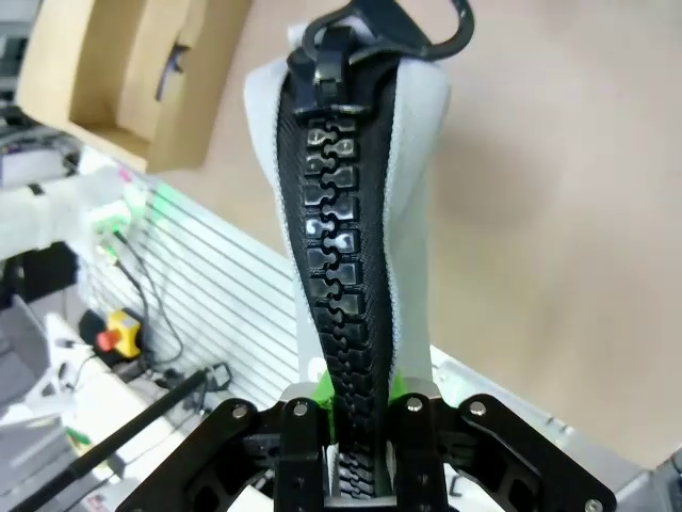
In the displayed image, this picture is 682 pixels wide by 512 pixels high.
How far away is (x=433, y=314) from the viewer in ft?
1.193

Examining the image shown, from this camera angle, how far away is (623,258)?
0.278m

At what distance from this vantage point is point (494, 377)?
0.357m

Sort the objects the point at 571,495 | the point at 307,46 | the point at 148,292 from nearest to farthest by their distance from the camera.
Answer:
the point at 571,495, the point at 307,46, the point at 148,292

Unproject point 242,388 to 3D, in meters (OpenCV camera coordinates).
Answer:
(-0.190, 0.240, 0.708)

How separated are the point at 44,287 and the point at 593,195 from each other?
8.173ft

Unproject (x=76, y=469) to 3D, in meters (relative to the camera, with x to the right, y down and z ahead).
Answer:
(-0.318, 0.247, 0.342)

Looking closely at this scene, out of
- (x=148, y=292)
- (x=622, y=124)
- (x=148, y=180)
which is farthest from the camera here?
(x=148, y=292)

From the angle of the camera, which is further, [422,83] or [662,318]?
[662,318]

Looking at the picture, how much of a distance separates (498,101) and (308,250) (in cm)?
26.9

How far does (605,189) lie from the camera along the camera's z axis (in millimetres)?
270

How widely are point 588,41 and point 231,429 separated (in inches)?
14.12

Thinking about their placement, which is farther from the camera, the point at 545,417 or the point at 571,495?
the point at 545,417

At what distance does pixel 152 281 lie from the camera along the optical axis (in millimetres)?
723

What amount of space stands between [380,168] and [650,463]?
1.592ft

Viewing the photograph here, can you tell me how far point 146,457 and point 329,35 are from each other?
99.8 cm

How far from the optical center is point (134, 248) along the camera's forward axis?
70.9 centimetres

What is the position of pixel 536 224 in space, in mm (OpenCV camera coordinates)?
(167, -34, 303)

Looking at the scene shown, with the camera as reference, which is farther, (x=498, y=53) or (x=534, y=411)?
(x=534, y=411)

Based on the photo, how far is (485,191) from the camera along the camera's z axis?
0.314 meters

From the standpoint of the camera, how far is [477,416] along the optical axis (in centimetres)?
10.0

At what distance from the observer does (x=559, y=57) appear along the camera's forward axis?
254 millimetres

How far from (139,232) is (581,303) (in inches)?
28.91
